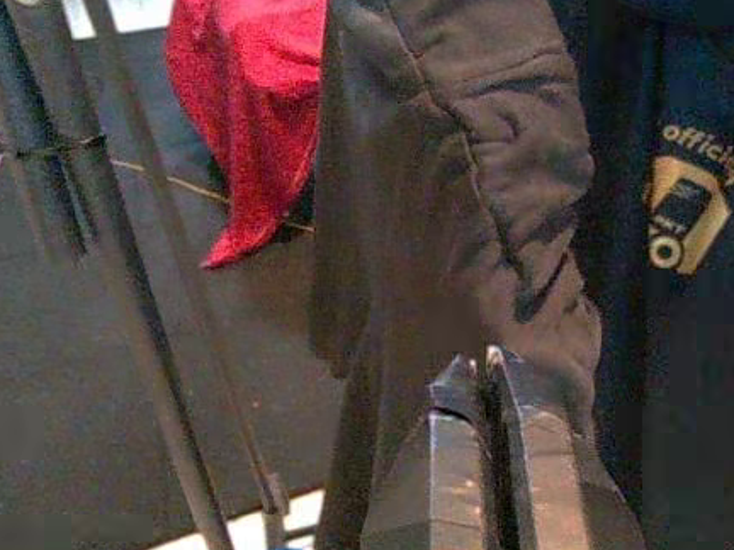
closer: the navy shirt at (731, 286) or the black garment at (449, 185): The black garment
closer: the spot at (643, 230) or the spot at (220, 21): The spot at (643, 230)
closer: the spot at (534, 221) or the spot at (634, 185): The spot at (534, 221)
